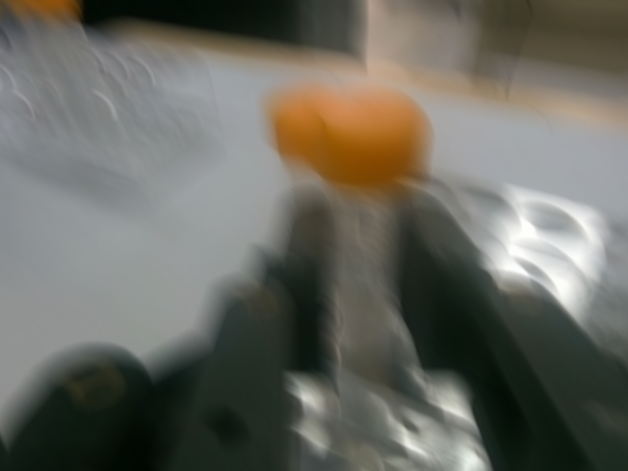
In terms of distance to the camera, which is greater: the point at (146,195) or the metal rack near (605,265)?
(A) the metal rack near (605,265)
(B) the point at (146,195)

(B)

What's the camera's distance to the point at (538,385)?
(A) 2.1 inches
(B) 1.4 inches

(A)

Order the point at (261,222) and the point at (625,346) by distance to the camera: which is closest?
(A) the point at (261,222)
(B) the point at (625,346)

(B)

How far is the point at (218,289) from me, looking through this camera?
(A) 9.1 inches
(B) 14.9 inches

(A)

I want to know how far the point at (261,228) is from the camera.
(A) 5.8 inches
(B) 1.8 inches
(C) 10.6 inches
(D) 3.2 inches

(C)

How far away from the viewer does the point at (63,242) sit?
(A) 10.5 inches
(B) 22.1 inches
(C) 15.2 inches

(A)

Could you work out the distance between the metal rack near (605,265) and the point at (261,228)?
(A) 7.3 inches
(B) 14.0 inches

(A)

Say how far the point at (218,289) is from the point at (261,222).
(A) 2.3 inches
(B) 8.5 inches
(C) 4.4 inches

(A)

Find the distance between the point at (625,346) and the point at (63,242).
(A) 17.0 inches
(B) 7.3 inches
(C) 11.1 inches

(C)

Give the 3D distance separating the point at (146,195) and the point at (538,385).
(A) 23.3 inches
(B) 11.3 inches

(B)

